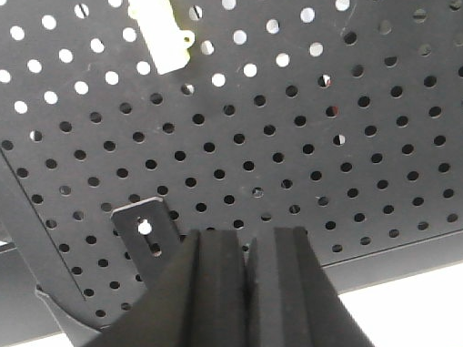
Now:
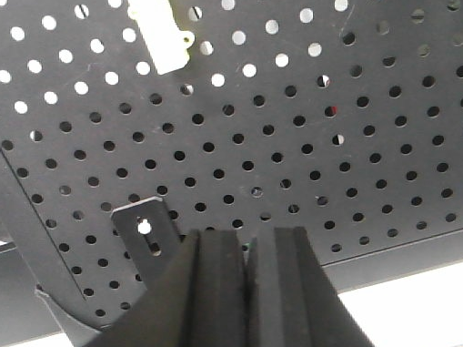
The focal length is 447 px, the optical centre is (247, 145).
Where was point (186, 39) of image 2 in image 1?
[186, 39]
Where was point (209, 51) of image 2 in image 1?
[210, 51]
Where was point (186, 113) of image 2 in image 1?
[186, 113]
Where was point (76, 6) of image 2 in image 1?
[76, 6]
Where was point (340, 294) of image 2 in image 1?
[341, 295]
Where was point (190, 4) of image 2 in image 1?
[191, 3]
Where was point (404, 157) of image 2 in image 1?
[405, 157]
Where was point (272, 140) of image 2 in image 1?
[273, 140]
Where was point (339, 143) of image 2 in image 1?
[340, 143]
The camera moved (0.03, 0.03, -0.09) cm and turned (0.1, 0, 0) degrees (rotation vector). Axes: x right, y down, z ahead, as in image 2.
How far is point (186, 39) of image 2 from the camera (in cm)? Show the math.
In image 1: (186, 39)
Lens distortion: small
With the camera's turn undone = (186, 39) rotated by (-0.1, 0, 0) degrees = (186, 40)
Disparity in y = 40 - 39 = 1 px, too small to triangulate
Estimated depth ~ 18.7 cm
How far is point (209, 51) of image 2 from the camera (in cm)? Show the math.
In image 1: (210, 51)
Lens distortion: small
With the camera's turn undone = (210, 51) rotated by (-0.1, 0, 0) degrees = (210, 52)
Disparity in x = 210 - 209 = 1 px, too small to triangulate
Estimated depth ~ 19.7 cm
